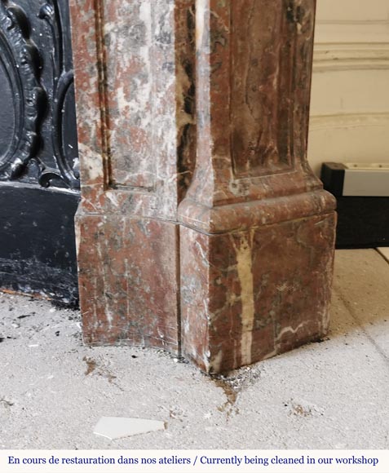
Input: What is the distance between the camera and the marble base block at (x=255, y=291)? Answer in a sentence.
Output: Seen from the camera, the marble base block at (x=255, y=291) lies at a depth of 0.979 m.
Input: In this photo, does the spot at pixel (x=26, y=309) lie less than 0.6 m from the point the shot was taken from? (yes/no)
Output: no
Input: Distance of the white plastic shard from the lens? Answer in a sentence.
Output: From the lens, the white plastic shard is about 0.893 m away.
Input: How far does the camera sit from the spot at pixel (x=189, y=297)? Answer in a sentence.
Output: From where the picture was taken, the spot at pixel (x=189, y=297) is about 0.983 m away.
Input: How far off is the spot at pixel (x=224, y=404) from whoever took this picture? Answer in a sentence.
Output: The camera's distance to the spot at pixel (x=224, y=404) comes out to 0.934 m.
